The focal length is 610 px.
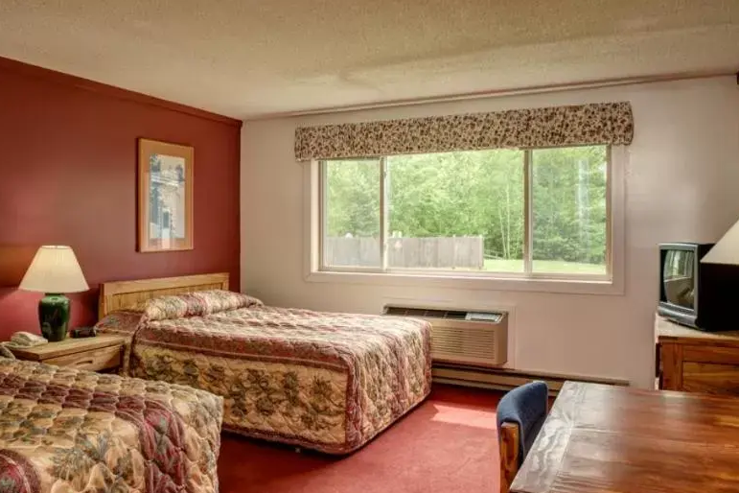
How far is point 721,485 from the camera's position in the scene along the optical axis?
1327mm

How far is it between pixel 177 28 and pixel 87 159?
64.2 inches

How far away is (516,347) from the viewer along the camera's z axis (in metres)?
4.95

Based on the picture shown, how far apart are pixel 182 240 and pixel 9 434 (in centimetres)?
329

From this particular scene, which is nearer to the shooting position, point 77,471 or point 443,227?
point 77,471

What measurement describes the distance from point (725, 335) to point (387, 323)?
7.04 ft

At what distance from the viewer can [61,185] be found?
4136mm

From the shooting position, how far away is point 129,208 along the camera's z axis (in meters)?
4.69

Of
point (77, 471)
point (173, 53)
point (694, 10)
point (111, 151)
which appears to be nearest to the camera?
point (77, 471)

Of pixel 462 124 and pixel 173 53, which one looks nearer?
pixel 173 53

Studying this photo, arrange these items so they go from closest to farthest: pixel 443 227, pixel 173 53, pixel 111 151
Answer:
pixel 173 53
pixel 111 151
pixel 443 227

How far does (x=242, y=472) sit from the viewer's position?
10.9 feet

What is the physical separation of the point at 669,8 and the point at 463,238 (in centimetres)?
257

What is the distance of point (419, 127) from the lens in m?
5.21

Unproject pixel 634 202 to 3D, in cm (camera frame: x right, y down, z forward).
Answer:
(194, -33, 459)

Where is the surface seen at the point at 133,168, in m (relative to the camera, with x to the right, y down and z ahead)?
(-1.88, -0.62, 4.72)

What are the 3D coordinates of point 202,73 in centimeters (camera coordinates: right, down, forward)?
(-116, -120, 413)

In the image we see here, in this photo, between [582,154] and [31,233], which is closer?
[31,233]

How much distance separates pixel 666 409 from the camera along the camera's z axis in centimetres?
186

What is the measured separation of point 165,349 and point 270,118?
2669 millimetres

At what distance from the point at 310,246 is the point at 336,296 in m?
0.54

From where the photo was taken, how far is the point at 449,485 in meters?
3.16

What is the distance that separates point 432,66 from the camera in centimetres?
407
